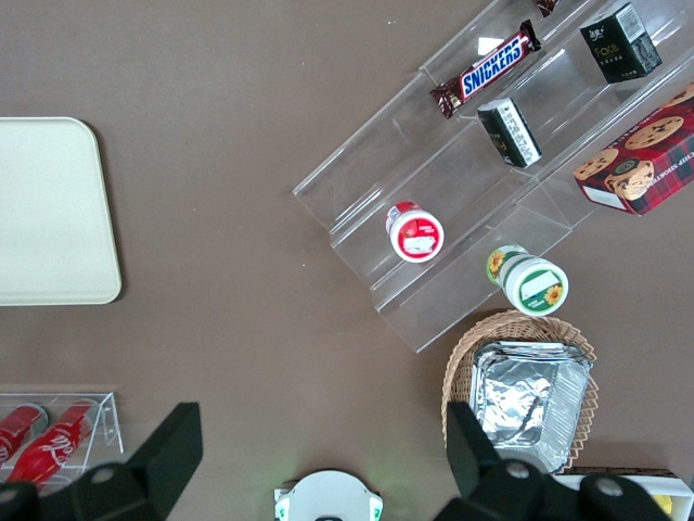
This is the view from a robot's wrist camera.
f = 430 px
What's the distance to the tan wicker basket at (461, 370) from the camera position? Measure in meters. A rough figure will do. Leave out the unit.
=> 0.66
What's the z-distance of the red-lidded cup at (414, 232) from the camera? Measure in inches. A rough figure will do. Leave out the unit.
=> 16
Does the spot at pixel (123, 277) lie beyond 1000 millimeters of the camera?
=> No
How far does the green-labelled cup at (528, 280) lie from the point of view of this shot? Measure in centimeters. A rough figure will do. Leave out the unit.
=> 38
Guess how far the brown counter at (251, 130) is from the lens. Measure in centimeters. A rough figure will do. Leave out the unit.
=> 56
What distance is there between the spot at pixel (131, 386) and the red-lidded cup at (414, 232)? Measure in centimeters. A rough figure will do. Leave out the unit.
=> 53
